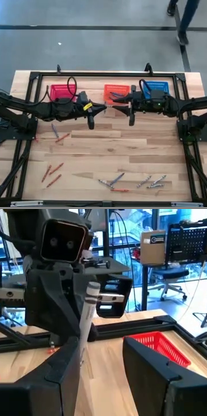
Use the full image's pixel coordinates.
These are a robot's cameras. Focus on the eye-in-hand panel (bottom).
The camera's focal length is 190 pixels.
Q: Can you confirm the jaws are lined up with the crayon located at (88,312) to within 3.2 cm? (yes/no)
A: Yes.
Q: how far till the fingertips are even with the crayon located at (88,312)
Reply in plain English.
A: The remaining forward travel before the fingers are even with the crayon located at (88,312) is 2.7 cm.
